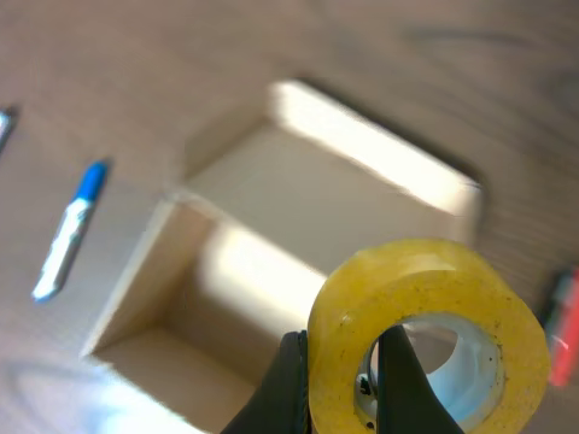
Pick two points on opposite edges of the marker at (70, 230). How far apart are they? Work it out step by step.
Physical size ≈ 15.0 cm
Edges: (43, 300), (99, 160)
Size in pixels = √((99 − 43)² + (300 − 160)²) = 151 px
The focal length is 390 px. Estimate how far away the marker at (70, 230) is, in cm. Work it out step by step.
Distance from the camera = focal length × physical size / size in pixels = 390 × 15.0 / 151 = 38.7 cm
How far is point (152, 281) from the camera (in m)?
0.31
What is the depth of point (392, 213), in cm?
33.6
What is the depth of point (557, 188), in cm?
35.8
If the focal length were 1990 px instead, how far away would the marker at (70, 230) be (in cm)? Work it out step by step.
Distance from the camera = focal length × physical size / size in pixels = 1990 × 15.0 / 151 = 197.7 cm
